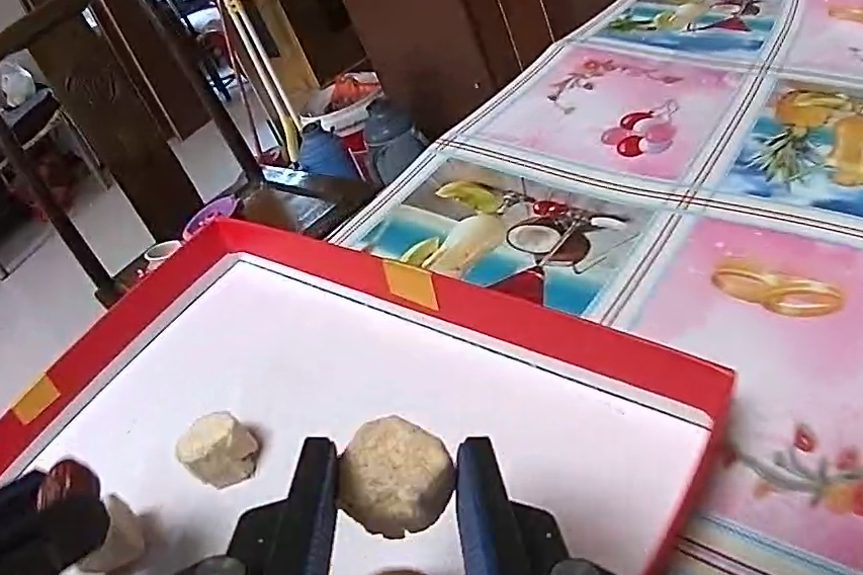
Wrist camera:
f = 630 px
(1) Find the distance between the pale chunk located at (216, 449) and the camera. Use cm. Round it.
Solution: Approximately 20 cm.
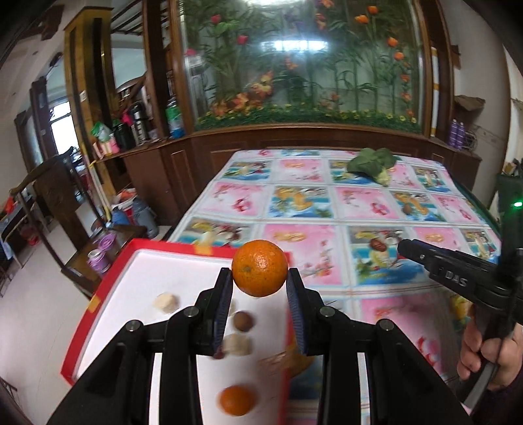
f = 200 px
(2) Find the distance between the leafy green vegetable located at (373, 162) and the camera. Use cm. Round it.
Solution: Approximately 42 cm.
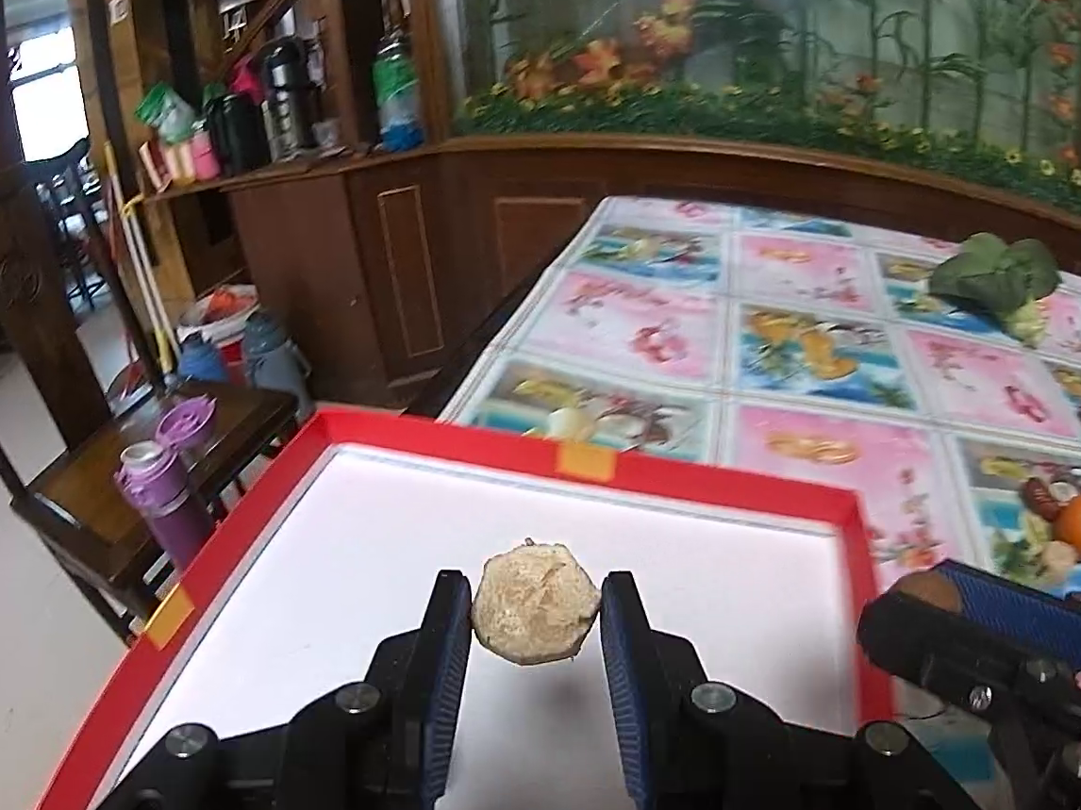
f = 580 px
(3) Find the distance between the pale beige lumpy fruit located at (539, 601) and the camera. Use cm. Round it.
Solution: Approximately 11 cm.
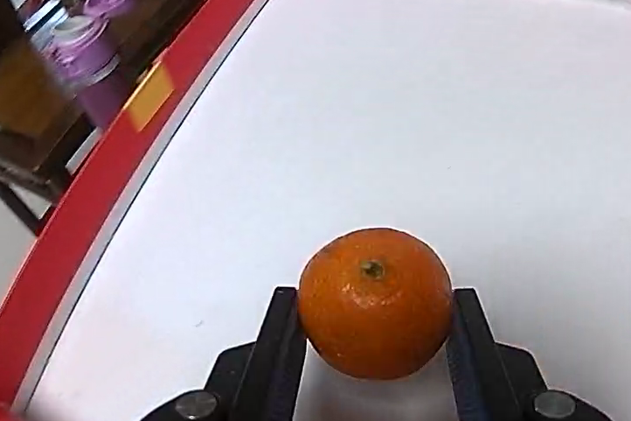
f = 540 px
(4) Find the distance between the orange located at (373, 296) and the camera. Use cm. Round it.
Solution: Approximately 10 cm.
